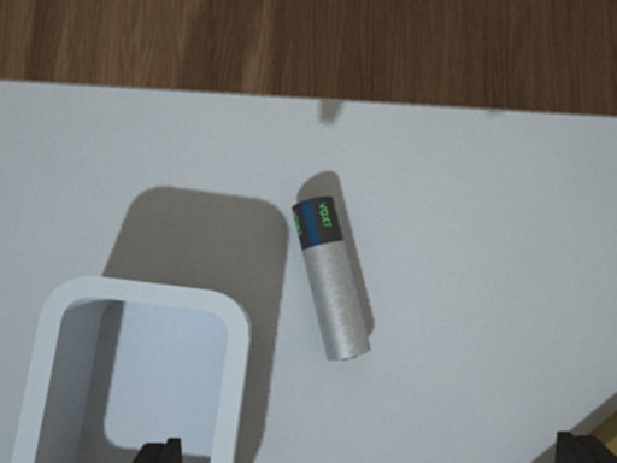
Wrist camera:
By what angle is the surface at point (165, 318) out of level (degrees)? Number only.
0
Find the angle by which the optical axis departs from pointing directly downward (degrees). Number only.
10
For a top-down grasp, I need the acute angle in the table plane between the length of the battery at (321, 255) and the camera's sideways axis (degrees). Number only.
77
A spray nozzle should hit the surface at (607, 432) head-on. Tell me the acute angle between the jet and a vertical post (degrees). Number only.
89
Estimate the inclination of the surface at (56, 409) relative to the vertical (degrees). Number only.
0
